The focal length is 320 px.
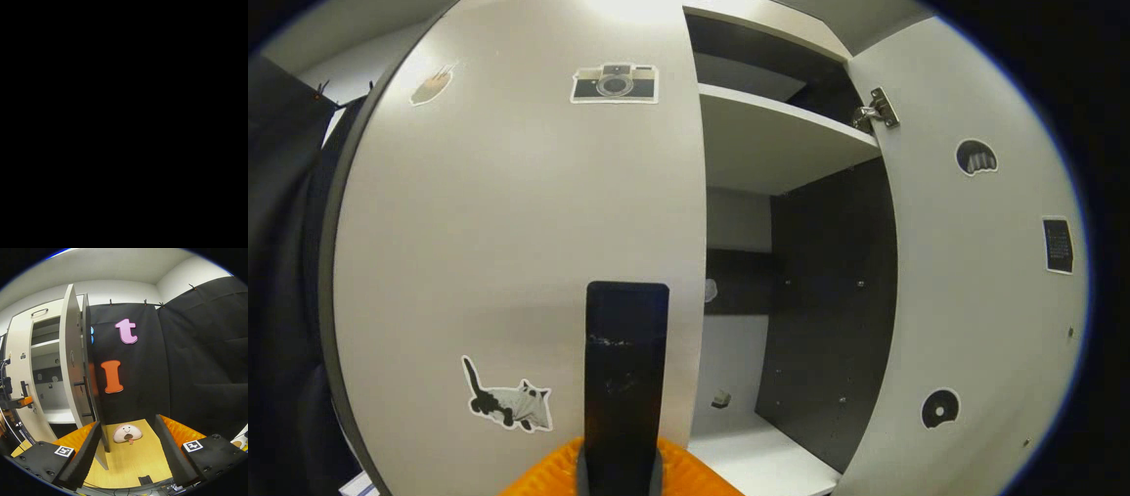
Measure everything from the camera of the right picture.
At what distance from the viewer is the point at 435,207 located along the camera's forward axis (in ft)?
0.30

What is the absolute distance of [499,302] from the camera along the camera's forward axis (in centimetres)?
9.7

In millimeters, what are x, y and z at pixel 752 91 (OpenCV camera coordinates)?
(49, -119, 184)

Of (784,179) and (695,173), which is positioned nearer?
(695,173)

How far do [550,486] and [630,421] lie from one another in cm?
3.7

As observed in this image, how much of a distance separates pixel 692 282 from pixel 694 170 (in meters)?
0.05

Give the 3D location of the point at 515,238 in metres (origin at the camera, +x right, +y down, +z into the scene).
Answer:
(-0.062, -0.006, 0.101)

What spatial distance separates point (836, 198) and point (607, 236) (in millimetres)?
126

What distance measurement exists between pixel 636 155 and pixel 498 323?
9.0cm

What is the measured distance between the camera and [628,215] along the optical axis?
0.367 ft

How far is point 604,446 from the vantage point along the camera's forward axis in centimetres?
8.1

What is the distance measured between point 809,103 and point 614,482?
0.24m

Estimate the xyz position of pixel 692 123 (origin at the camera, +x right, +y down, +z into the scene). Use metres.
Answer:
(0.004, -0.058, 0.120)

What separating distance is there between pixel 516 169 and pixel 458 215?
0.03m

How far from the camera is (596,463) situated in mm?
80

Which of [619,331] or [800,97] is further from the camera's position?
[800,97]

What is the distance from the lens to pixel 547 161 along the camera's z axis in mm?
106

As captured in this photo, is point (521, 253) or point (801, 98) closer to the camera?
point (521, 253)

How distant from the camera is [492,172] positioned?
0.328 feet

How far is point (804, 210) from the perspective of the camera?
18.9 cm

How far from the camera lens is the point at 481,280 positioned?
0.314 feet
